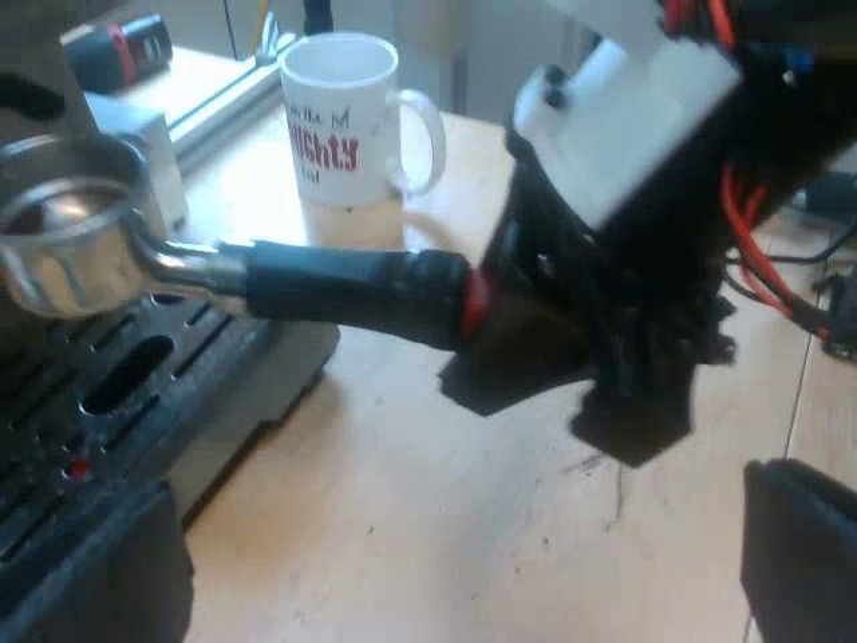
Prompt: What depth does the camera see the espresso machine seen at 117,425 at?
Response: About 0.370m

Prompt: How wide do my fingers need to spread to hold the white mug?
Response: About 0.102m

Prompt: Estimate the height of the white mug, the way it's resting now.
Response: About 0.094m

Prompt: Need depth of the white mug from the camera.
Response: About 0.531m

